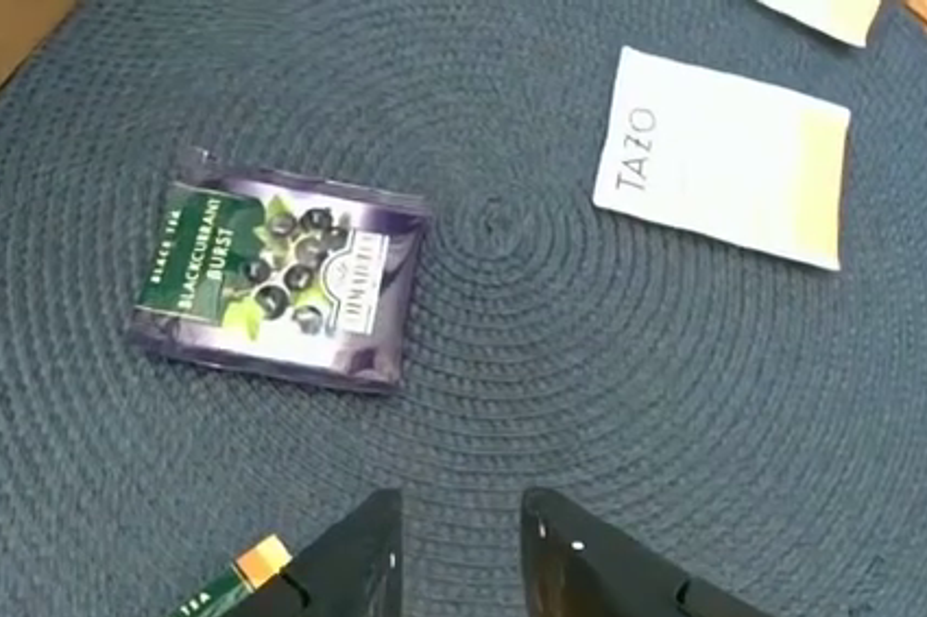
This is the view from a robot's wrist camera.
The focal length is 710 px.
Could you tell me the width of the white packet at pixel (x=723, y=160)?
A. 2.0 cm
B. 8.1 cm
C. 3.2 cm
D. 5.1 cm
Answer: B
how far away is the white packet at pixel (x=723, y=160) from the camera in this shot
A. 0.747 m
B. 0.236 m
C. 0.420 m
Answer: B
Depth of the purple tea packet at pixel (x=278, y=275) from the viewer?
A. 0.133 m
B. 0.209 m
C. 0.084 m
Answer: B
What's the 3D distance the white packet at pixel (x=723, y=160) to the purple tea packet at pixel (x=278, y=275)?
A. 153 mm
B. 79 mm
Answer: A
